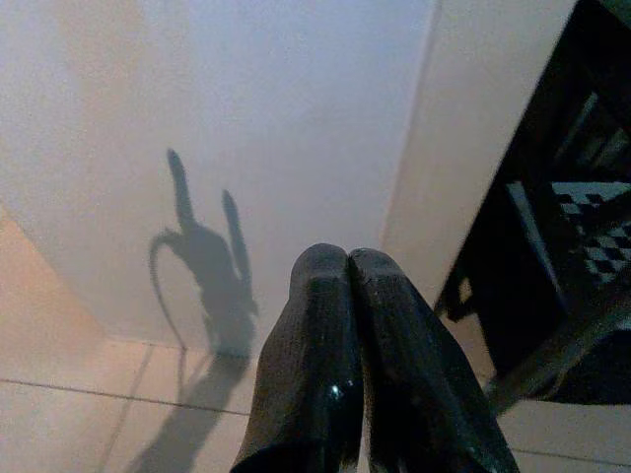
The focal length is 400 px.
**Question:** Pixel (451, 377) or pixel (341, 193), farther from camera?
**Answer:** pixel (341, 193)

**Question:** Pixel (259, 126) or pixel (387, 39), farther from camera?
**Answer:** pixel (259, 126)

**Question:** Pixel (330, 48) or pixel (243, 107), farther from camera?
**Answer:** pixel (243, 107)

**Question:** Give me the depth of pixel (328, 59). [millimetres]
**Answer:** roughly 356 millimetres

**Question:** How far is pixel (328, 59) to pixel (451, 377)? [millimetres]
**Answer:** roughly 343 millimetres

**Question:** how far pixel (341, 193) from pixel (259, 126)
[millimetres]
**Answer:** roughly 124 millimetres

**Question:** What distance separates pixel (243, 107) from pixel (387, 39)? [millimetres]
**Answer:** roughly 156 millimetres

